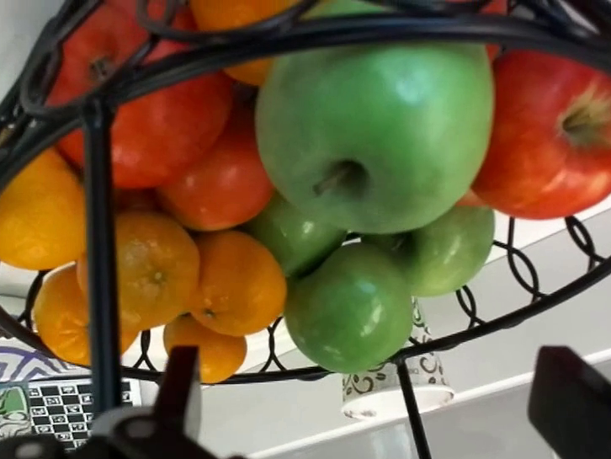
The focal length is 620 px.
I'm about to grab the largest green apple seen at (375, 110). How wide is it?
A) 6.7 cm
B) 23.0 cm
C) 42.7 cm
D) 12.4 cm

A

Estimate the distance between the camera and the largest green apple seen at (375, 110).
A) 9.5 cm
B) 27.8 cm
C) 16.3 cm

C

